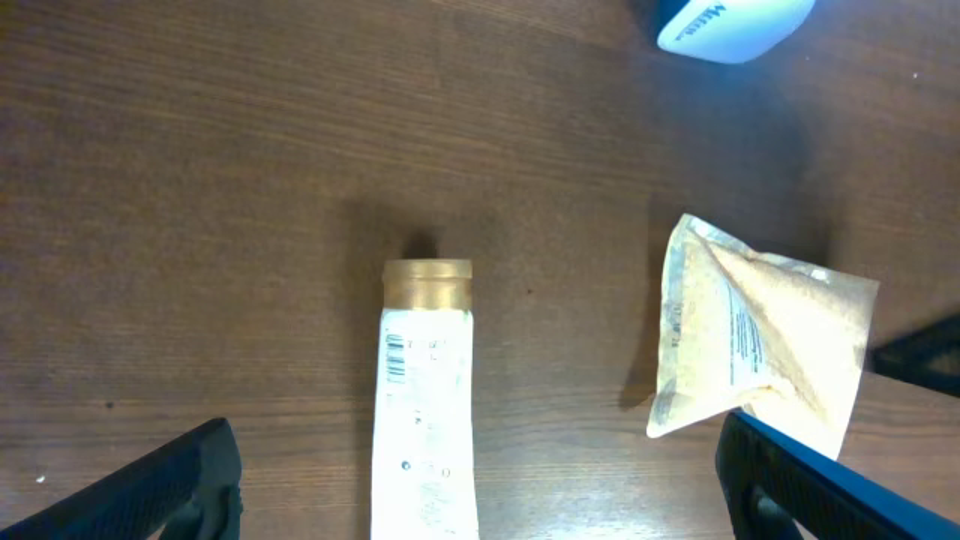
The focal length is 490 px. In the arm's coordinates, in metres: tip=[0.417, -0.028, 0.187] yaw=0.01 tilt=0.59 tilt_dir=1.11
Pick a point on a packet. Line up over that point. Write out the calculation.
Packet: pixel (765, 314)
Where the gripper would land: (385, 354)
Gap right in the image ≈ 0.270 m
Gap up in the image ≈ 0.021 m
Image right, in the arm's axes = (cos(yaw), sin(yaw)) = (cos(0.01), sin(0.01)) = (1.000, 0.010)
Image up, in the arm's axes = (-sin(yaw), cos(yaw)) = (-0.010, 1.000)
Move = gap right · image right + gap up · image up = 0.270 · (1.000, 0.010) + 0.021 · (-0.010, 1.000) = (0.270, 0.024) m
Goal = tip + move = (0.417, -0.028) + (0.270, 0.024) = (0.687, -0.004) m
Distance to move = √(0.270² + 0.024²) = 0.271 m
Lined up to begin with (within 0.02 m)? 0.271 ≥ 0.02, so no
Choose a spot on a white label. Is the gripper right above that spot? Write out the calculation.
White label: pixel (425, 500)
Where the gripper would land: (385, 354)
Gap right in the image ≈ 0.021 m
Gap up in the image ≈ -0.074 m
Image right, in the arm's axes = (cos(yaw), sin(yaw)) = (cos(0.01), sin(0.01)) = (1.000, 0.010)
Image up, in the arm's axes = (-sin(yaw), cos(yaw)) = (-0.010, 1.000)
Move = gap right · image right + gap up · image up = 0.021 · (1.000, 0.010) + (-0.074) · (-0.010, 1.000) = (0.022, -0.074) m
Goal = tip + move = (0.417, -0.028) + (0.022, -0.074) = (0.439, -0.102) m
Distance to move = √(0.022² + (-0.074)²) = 0.077 m
Lined up (within 0.02 m)? 0.077 ≥ 0.02, so no
